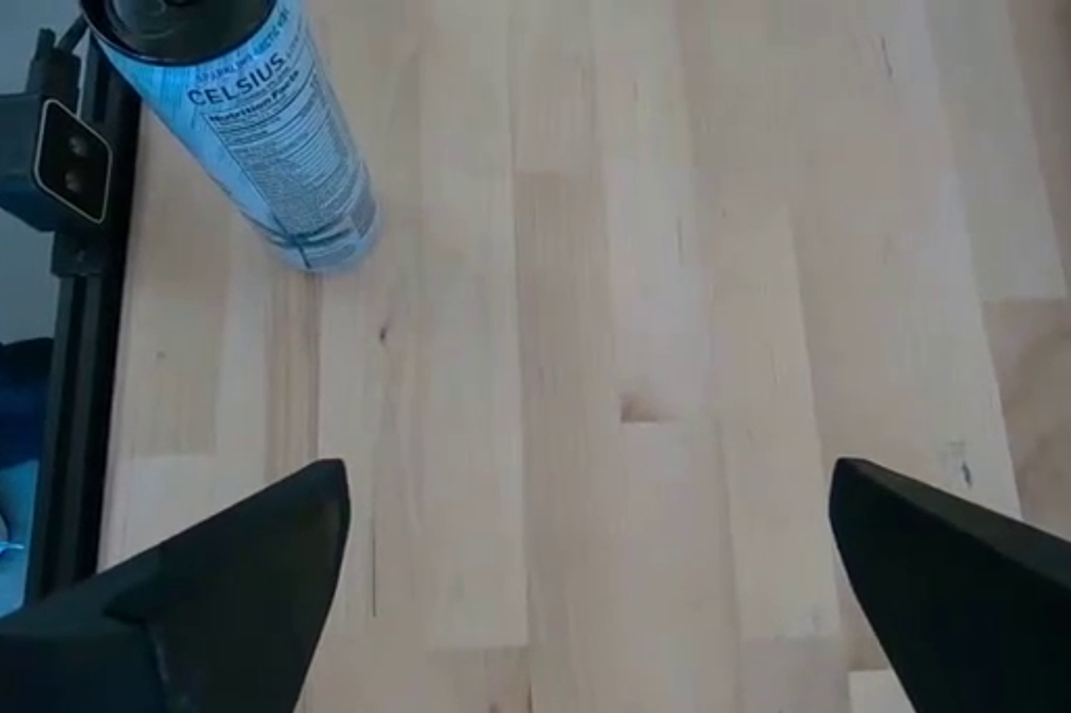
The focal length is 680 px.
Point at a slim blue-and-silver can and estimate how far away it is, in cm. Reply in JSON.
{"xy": [251, 117], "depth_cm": 20.0}
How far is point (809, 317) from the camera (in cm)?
33.2
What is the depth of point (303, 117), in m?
0.216
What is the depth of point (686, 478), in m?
0.313
